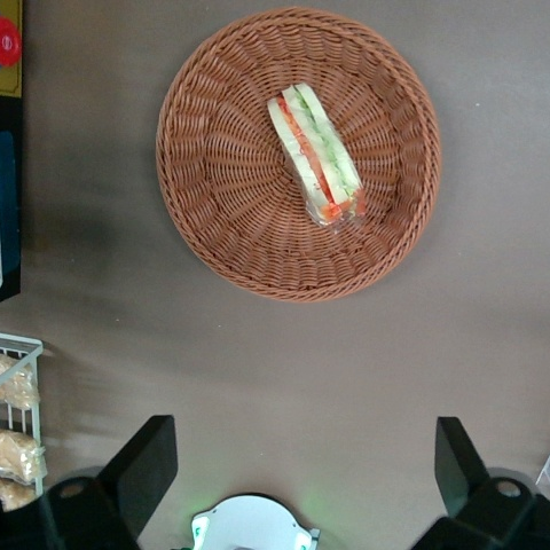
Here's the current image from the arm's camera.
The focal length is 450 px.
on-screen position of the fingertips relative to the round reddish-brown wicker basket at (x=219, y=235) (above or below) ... Below.
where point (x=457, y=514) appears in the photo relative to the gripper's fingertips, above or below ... Below.
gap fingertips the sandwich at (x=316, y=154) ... 299 millimeters.
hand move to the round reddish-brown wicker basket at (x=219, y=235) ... Left 127 millimeters, then up 46 millimeters, then forward 361 millimeters.
